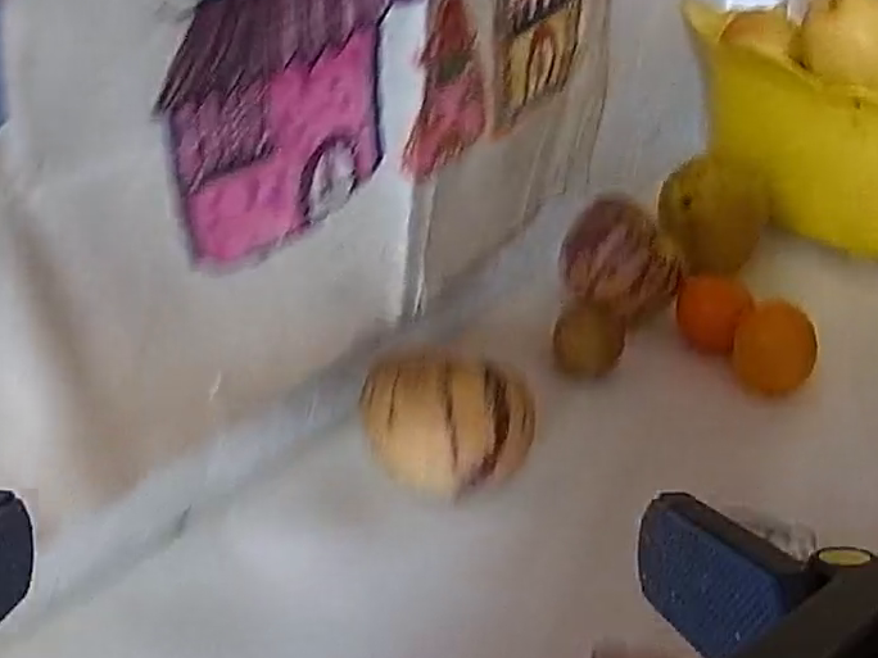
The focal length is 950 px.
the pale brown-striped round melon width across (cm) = 5.0
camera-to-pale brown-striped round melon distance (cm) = 25.4
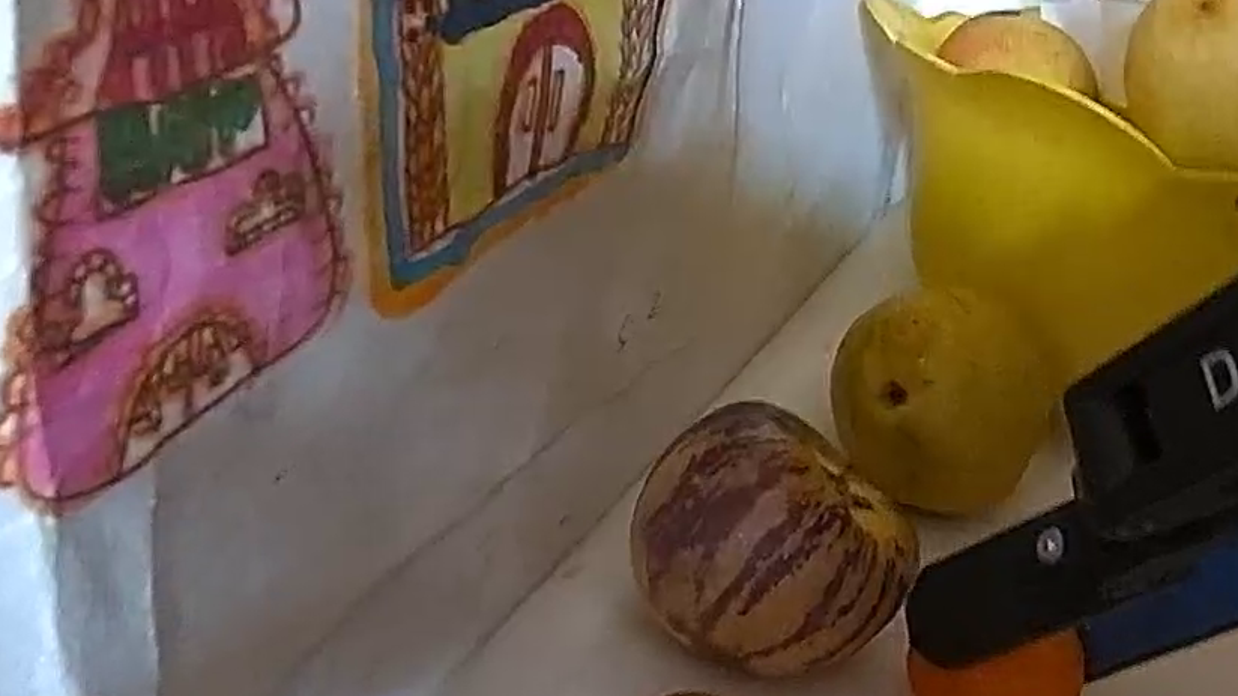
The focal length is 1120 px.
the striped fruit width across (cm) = 4.9
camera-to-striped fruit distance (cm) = 18.5
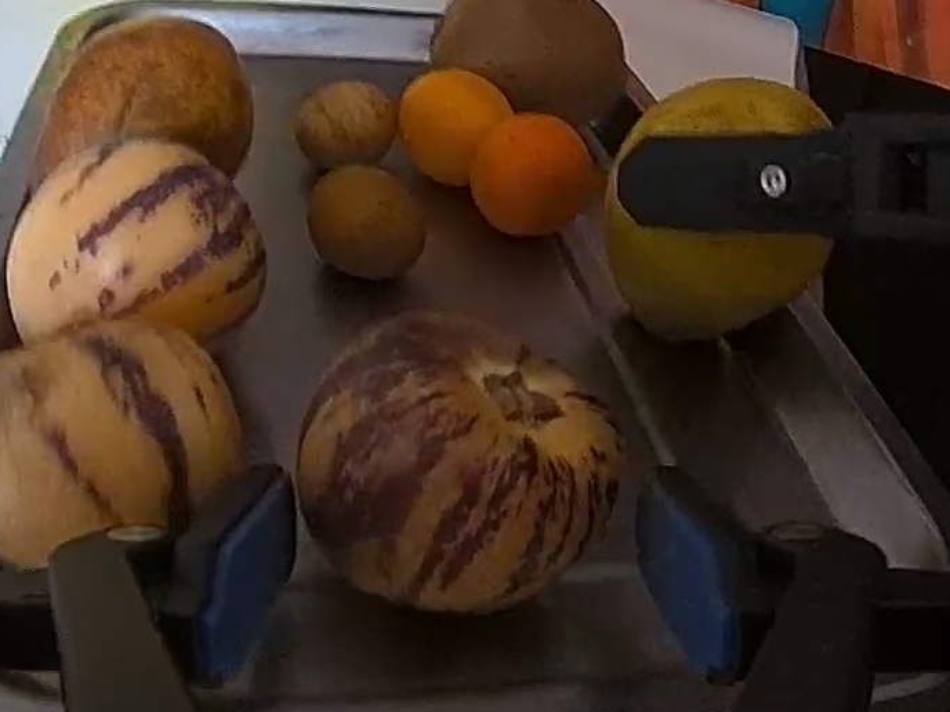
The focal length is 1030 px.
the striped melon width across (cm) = 4.4
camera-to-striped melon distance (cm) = 13.1
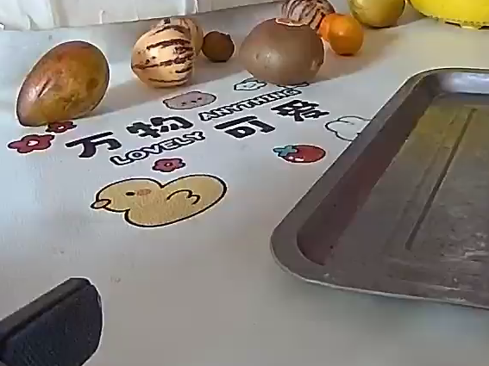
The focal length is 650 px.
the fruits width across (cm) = 4.9
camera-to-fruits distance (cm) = 48.0
